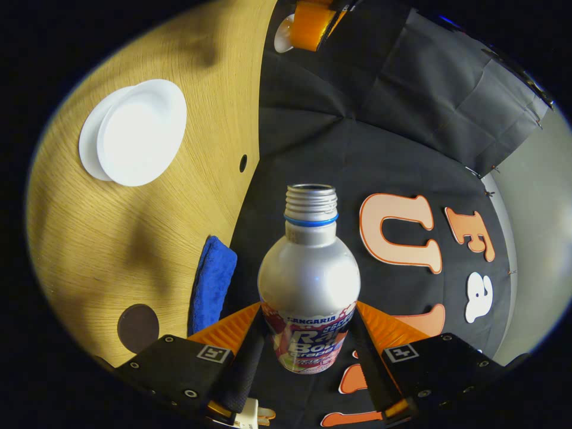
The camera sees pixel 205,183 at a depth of 32 centimetres.
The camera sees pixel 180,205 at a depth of 25 centimetres.
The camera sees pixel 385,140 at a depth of 66 centimetres.
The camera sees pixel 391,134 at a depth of 66 centimetres.
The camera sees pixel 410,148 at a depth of 66 centimetres.
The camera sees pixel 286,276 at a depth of 9 centimetres.
